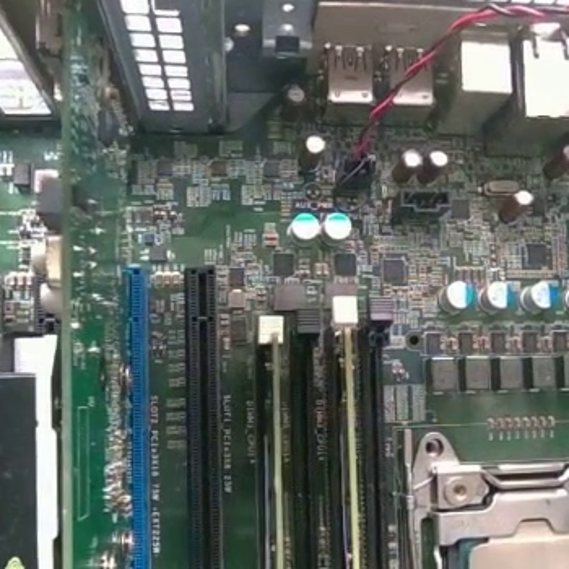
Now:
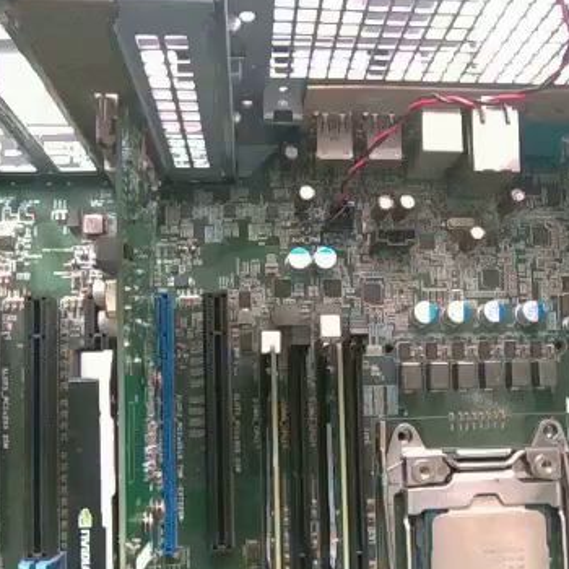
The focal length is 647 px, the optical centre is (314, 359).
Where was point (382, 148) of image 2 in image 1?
[410, 89]
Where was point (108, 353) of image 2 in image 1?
[50, 339]
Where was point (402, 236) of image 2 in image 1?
[432, 200]
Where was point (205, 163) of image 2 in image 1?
[188, 104]
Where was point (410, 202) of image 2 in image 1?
[442, 159]
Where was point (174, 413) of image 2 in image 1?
[148, 419]
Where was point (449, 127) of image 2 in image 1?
[494, 62]
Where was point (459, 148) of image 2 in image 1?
[506, 89]
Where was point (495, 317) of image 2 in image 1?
[544, 302]
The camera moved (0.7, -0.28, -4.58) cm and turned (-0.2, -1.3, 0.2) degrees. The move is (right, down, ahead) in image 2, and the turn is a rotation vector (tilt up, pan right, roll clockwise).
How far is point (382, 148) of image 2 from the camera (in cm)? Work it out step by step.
Match in image 1: (410, 89)
Lens distortion: small
Corrected for the turn = (410, 89) rotated by (0.2, 1.3, -0.2) degrees = (424, 85)
Disparity in y = 85 - 148 = -63 px
Pixels from centre = 85 - 359 = -274 px
Depth = (focal length * move down - pixels from centre * move ahead) / disparity = (647 * (-0.28) - (-274) * (-4.58)) / (-63) = (-181.16 - 1254.92) / (-63) = -1436.08 / (-63) = 22.8 cm
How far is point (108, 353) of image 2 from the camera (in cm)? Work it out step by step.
Match in image 1: (50, 339)
Lens distortion: small
Corrected for the turn = (50, 339) rotated by (0.2, 1.3, -0.2) degrees = (67, 338)
Disparity in x = 67 - 108 = -41 px
Pixels from centre = 67 - 314 = -247 px
Depth = (focal length * move right - pixels from centre * move ahead) / disparity = (647 * 0.7 - (-247) * (-4.58)) / (-41) = (452.9 - 1131.26) / (-41) = -678.36 / (-41) = 16.5 cm
